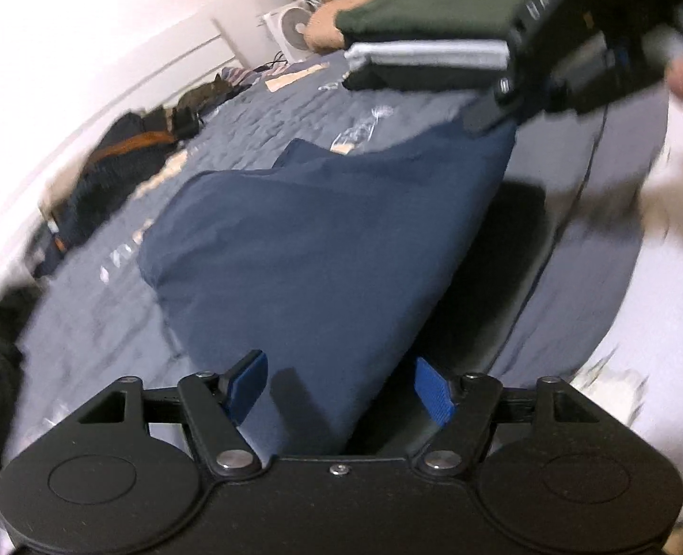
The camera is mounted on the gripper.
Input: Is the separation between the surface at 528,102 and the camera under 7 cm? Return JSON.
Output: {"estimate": false}
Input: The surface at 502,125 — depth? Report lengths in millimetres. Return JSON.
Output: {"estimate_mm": 157}
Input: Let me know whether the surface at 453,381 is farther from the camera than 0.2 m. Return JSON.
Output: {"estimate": false}
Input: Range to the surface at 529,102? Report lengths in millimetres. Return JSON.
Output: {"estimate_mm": 145}
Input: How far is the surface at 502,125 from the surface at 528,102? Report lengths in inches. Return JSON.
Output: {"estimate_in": 0.8}
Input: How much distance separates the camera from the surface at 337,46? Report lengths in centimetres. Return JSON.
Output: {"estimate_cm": 134.8}
